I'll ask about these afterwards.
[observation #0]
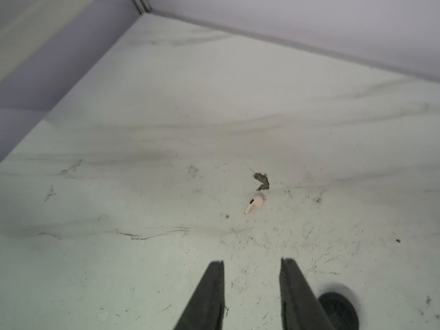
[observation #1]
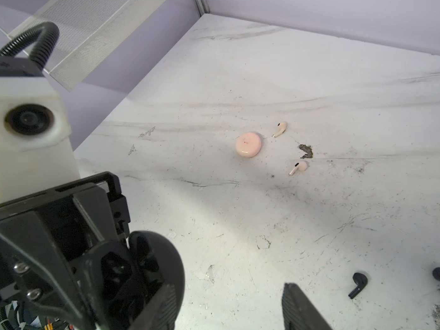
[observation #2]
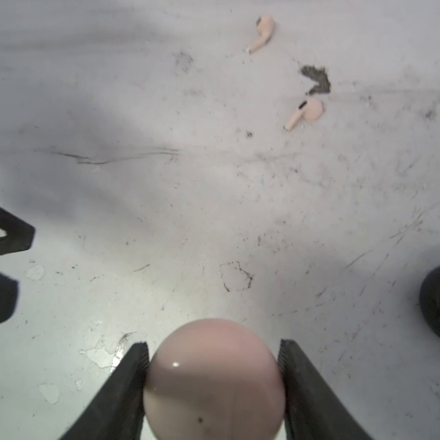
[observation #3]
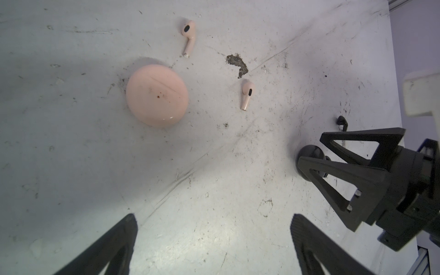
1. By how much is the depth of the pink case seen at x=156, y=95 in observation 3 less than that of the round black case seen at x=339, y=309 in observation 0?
13.5 cm
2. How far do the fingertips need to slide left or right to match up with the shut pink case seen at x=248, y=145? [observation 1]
3.9 cm right
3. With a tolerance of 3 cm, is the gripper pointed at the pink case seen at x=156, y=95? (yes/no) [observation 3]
no
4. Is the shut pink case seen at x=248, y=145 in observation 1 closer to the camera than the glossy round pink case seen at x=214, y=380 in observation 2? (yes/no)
no
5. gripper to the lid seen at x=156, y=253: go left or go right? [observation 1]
left
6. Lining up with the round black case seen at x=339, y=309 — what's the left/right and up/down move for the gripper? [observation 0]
9.9 cm right, 18.5 cm down
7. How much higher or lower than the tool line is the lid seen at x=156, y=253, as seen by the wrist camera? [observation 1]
0.8 cm up
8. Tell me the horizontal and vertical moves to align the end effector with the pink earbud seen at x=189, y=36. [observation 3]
2.7 cm left, 10.1 cm up
